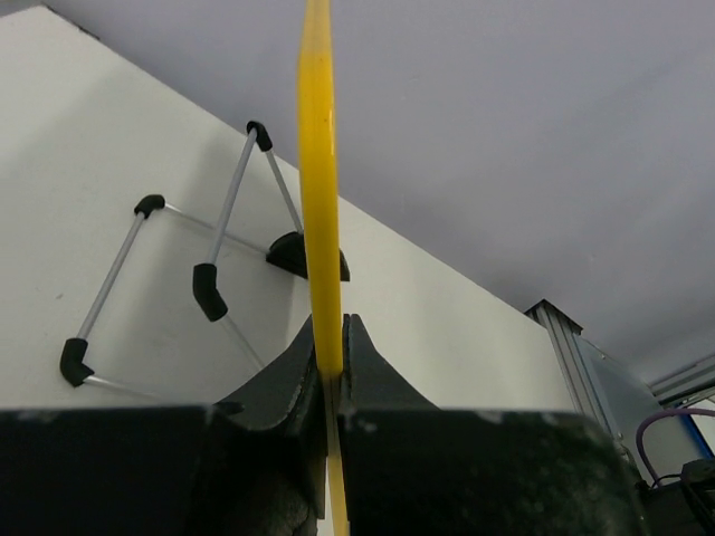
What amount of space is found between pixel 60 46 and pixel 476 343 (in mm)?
499

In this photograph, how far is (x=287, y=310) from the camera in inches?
13.89

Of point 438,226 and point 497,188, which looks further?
point 438,226

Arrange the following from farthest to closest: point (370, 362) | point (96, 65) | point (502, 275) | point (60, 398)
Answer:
point (502, 275) → point (96, 65) → point (60, 398) → point (370, 362)

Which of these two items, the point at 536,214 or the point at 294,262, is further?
the point at 536,214

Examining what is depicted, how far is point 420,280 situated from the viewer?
511 mm

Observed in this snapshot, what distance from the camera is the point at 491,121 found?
504mm

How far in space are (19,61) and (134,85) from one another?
0.091m

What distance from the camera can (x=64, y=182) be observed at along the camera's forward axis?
298 mm

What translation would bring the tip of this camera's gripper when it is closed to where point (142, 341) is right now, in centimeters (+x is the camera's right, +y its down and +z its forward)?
(-12.3, 2.4, 11.4)

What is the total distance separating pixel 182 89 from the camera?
0.492m

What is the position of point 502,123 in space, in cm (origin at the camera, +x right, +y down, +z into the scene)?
(17.0, -17.3, 50.6)

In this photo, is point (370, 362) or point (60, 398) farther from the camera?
point (60, 398)

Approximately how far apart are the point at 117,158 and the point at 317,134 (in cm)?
33.6

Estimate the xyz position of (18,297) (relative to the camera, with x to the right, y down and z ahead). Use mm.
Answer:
(-182, 13, 235)

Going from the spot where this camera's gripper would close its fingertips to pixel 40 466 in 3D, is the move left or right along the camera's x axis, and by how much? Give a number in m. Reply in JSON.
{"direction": "left", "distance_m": 0.018}

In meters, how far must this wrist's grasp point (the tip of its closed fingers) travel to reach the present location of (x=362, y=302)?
0.270

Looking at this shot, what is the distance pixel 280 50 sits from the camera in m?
0.463

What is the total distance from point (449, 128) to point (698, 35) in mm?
253

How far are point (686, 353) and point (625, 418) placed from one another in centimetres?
21.5

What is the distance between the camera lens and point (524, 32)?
0.442 m

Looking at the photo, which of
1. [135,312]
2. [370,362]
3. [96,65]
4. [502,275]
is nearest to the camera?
[370,362]

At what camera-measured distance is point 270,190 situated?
0.442m

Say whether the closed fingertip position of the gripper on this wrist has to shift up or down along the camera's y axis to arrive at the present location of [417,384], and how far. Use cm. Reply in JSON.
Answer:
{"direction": "down", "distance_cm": 8.3}

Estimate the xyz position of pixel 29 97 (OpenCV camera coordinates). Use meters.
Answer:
(-0.244, -0.131, 0.325)

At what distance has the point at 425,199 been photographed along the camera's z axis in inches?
22.76

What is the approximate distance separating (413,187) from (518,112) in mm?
149
